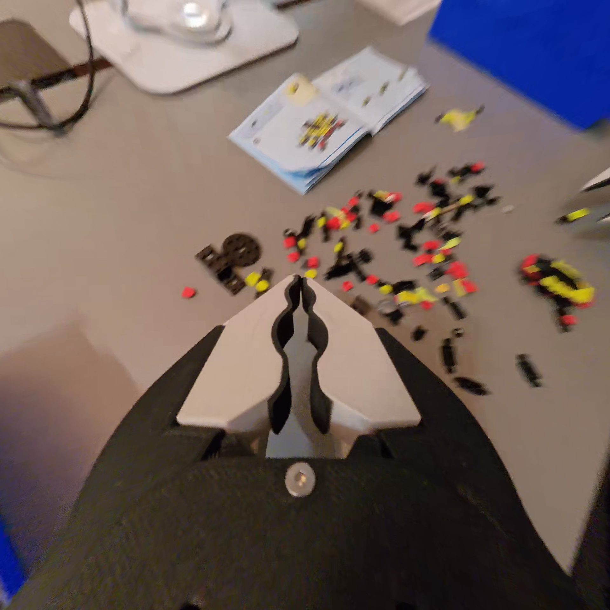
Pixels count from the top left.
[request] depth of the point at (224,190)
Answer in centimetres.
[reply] 23.8 cm.
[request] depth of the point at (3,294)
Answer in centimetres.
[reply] 17.7 cm.
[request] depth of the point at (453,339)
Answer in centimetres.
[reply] 21.9 cm.
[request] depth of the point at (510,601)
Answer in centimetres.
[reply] 3.7 cm.
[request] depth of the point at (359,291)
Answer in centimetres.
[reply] 22.2 cm.
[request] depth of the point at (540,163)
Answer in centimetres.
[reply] 32.1 cm.
